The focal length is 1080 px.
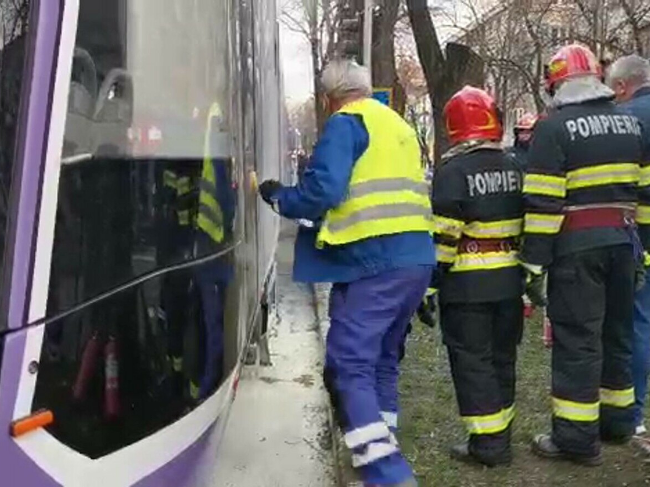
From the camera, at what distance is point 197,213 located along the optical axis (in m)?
3.40

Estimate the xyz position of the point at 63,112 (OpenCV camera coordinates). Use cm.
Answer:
(-62, -31, 255)

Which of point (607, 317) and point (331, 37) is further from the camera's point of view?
point (331, 37)

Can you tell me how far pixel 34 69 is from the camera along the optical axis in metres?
2.49

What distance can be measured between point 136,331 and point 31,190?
22.0 inches

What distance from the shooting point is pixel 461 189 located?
200 inches

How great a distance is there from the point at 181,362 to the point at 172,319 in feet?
0.48

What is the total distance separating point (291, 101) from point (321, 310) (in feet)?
41.4

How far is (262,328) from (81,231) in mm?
5441

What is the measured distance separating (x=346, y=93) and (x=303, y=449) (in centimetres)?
239

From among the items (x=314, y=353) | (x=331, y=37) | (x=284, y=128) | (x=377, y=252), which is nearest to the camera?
(x=377, y=252)

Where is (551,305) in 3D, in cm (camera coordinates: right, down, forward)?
(108, 30, 518)

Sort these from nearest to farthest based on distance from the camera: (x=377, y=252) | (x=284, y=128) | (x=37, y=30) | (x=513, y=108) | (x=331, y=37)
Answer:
(x=37, y=30)
(x=377, y=252)
(x=284, y=128)
(x=331, y=37)
(x=513, y=108)

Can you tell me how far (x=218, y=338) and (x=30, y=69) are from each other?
140cm

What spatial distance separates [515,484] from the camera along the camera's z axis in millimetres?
5146

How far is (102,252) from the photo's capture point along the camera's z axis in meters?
2.71

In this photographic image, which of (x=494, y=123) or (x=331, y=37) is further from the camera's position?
(x=331, y=37)

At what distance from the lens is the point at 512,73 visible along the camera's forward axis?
32.2 metres

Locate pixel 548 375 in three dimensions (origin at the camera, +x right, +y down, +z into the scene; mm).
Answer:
(1528, 907, 7446)

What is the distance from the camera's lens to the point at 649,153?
203 inches

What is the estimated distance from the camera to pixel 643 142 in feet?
16.9

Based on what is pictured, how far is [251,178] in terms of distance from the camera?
18.1 feet

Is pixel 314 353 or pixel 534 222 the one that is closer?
pixel 534 222
